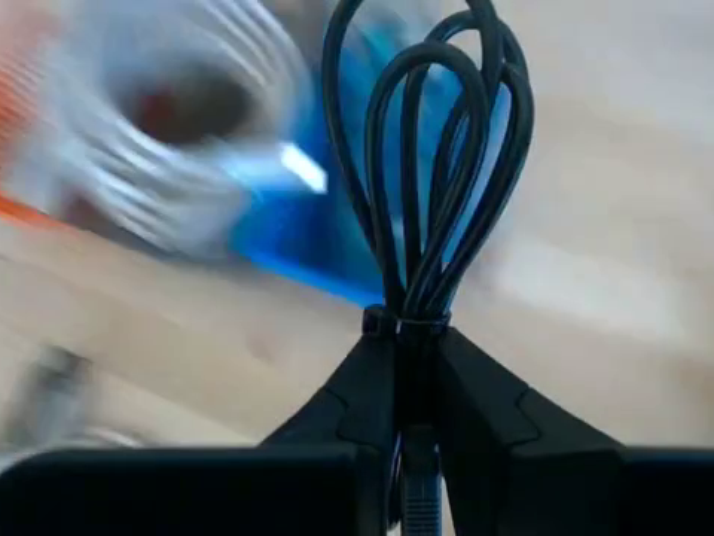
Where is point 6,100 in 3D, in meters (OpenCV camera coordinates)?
(-0.287, -0.137, 0.399)

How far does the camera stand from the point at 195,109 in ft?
1.182

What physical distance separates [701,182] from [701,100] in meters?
0.057

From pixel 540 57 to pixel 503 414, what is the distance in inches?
12.88

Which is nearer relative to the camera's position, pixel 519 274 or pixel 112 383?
pixel 519 274

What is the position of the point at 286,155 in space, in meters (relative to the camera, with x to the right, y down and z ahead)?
(-0.040, -0.063, 0.273)

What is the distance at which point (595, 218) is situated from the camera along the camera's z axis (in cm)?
29.8

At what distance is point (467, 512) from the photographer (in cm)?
7.6

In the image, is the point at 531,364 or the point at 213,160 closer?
the point at 213,160

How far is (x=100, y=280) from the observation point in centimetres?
34.8

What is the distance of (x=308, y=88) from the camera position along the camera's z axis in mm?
292

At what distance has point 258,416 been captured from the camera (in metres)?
0.307

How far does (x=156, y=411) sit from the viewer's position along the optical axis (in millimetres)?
319

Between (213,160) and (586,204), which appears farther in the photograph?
(586,204)

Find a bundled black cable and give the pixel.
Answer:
(426,164)

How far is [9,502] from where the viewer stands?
0.035 m

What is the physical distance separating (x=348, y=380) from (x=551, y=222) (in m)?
0.261

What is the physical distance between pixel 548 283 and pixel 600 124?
0.371 feet
